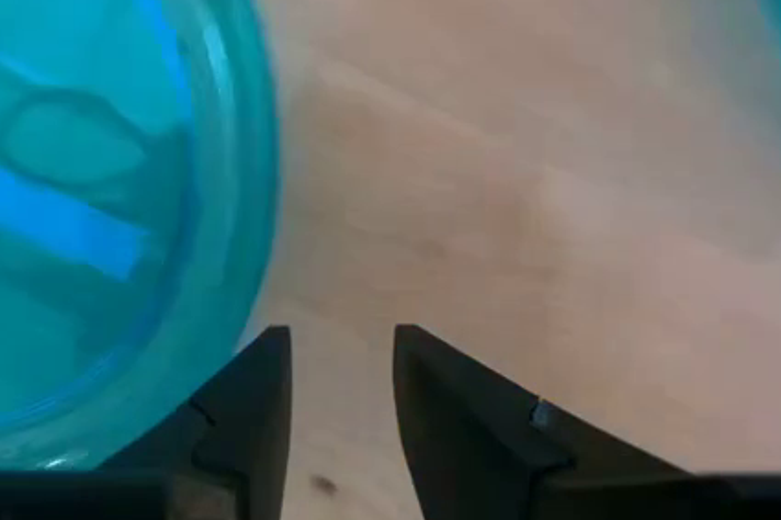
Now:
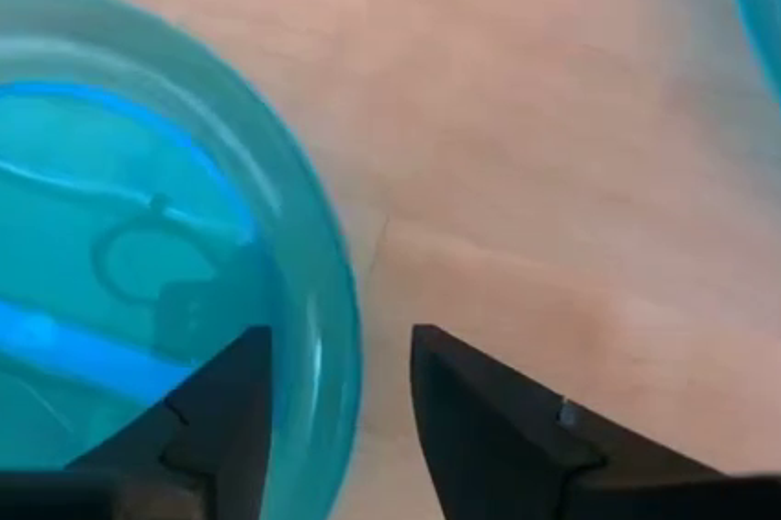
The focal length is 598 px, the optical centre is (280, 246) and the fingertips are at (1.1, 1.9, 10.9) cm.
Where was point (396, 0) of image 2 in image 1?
out of view
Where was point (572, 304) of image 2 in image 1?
[502, 180]
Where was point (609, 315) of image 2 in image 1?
[536, 194]
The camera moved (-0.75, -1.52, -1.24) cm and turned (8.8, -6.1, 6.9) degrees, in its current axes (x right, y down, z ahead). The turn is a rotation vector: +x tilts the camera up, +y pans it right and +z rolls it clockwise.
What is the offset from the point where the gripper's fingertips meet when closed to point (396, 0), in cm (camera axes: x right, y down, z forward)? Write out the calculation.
Match in image 1: out of view, so can't triangulate
Depth by eye ≈ 13.2 cm
Right of the camera = (x - centre x) * depth / focal length = (396 - 280) * 13.2 / 598 = 2.6 cm
Down from the camera = (y - centre y) * depth / focal length = (0 - 246) * 13.2 / 598 = -5.4 cm
Offset = (right, down, depth) - fingertips = (2.6, -5.4, 13.2) - (1.1, 1.9, 10.9) = (1.5, -7.3, 2.3) cm
Between the fingers? no
